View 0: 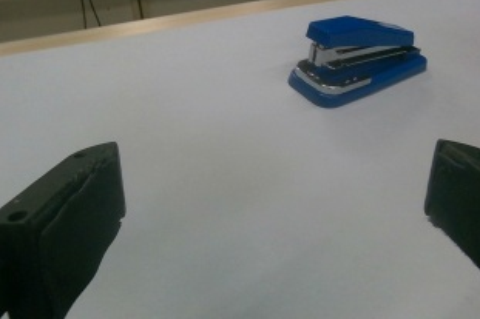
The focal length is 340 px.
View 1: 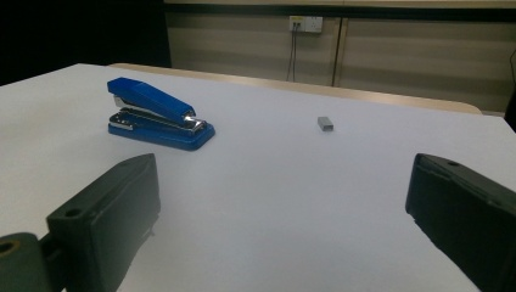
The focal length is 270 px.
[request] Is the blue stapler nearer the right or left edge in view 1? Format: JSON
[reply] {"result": "left"}
